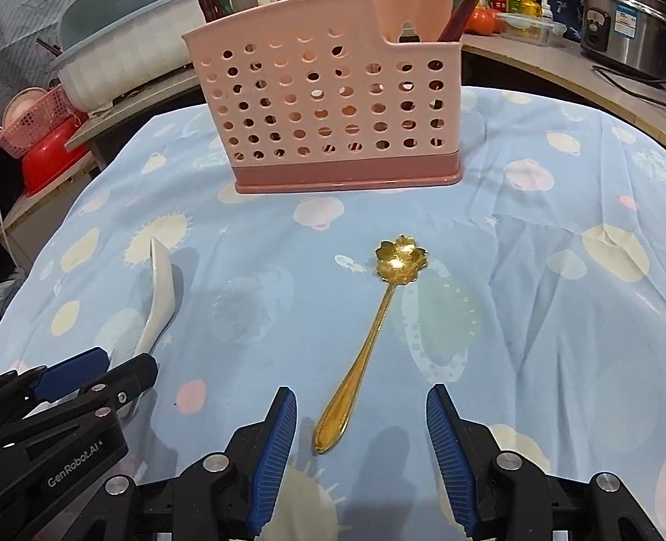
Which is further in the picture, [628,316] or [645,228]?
[645,228]

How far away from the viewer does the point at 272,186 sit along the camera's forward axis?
27.5cm

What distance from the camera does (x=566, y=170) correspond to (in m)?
0.233

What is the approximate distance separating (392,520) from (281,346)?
9.9 cm

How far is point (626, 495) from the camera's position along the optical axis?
0.149ft

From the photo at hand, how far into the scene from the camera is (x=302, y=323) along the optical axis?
17.9 cm

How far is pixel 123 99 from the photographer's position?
1.935 ft

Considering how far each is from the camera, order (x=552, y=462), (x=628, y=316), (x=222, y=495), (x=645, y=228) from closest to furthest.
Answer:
(x=222, y=495)
(x=552, y=462)
(x=628, y=316)
(x=645, y=228)

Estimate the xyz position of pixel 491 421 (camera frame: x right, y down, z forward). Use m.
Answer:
(0.066, 0.062, 0.124)

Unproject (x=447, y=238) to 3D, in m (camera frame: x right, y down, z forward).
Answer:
(0.068, -0.020, 0.202)

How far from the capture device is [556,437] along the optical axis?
0.111 metres

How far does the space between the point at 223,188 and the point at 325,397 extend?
222 mm

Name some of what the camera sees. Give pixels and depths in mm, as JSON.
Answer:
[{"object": "gold spoon", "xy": [366, 343], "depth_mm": 164}, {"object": "pink caddy", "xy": [322, 98], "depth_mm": 212}]

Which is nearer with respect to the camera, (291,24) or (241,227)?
(291,24)

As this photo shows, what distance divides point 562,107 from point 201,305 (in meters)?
0.402

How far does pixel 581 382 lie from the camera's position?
0.400 feet

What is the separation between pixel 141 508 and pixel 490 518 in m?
0.083

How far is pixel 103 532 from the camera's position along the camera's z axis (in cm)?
4.8
